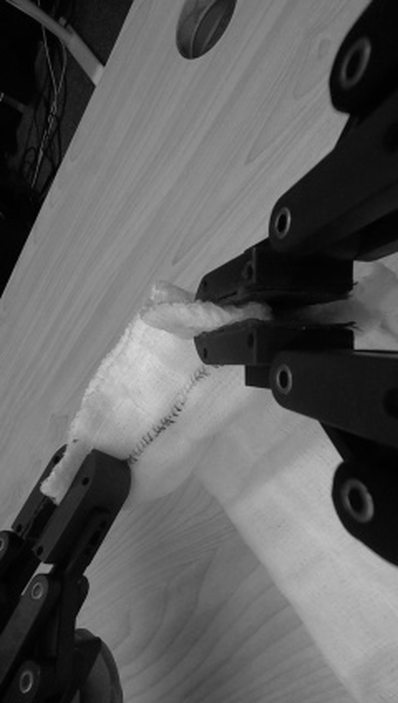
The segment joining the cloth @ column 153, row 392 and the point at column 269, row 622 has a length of 16.5 cm.
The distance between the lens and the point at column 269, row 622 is 19.5 cm.
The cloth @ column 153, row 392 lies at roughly 11.6 cm from the camera.
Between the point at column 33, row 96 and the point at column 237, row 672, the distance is 223.1 cm.
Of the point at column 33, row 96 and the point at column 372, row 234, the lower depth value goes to the point at column 372, row 234.
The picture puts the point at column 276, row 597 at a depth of 19.3 cm.
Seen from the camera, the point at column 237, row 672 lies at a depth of 20.7 cm.
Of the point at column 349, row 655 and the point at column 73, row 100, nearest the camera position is the point at column 349, row 655.
